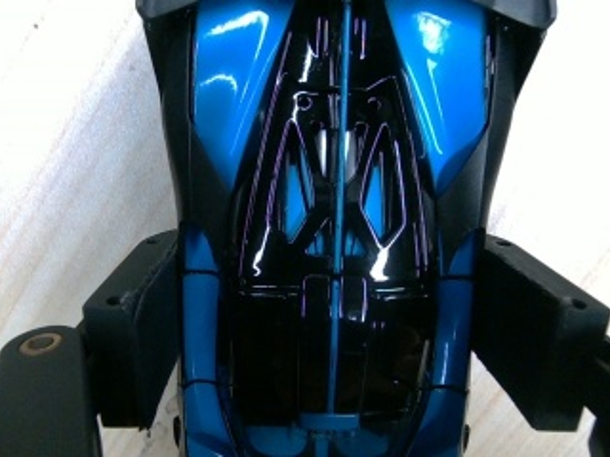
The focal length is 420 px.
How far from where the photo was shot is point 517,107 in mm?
106

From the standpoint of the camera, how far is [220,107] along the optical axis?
0.226 ft

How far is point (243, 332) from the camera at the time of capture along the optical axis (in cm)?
7.5

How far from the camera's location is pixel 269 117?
0.230 feet

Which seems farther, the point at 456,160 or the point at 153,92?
the point at 153,92

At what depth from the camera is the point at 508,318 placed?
0.252 feet

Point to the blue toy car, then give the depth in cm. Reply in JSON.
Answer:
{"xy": [338, 229], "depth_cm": 7.2}

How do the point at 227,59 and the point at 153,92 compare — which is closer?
the point at 227,59

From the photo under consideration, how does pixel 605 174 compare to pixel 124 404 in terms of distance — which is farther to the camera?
pixel 605 174

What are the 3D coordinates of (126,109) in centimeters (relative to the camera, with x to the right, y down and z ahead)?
(-4.6, -3.1, 10.4)

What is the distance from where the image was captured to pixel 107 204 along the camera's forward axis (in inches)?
4.27

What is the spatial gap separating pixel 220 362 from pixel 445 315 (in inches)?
1.66

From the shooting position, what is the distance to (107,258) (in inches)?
4.38

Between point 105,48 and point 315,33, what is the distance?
0.06 metres

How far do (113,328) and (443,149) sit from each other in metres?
0.06

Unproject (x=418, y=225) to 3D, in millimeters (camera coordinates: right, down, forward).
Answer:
(20, 0, 73)

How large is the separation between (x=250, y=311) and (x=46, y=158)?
74 millimetres

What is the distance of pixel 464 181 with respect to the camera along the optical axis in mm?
72
